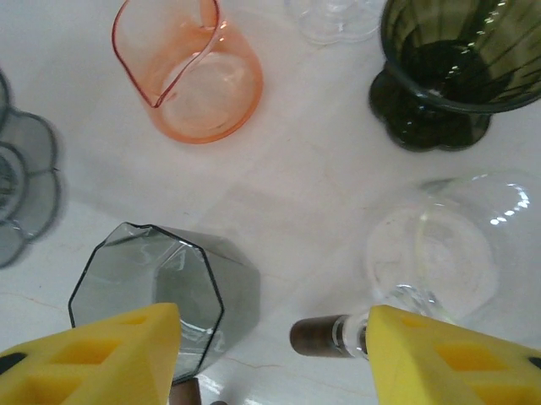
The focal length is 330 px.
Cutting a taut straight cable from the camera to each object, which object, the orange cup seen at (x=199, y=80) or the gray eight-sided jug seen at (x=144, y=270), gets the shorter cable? The gray eight-sided jug.
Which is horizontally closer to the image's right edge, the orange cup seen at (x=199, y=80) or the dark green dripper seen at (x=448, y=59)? The dark green dripper.
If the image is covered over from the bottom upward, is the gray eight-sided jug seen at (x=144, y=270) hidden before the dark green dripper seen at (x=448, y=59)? Yes.
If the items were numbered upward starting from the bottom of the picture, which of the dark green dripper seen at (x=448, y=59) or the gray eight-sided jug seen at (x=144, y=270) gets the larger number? The dark green dripper.
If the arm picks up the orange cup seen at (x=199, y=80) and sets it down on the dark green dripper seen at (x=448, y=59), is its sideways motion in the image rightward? Yes.
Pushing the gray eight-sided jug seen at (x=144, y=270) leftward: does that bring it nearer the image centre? No.
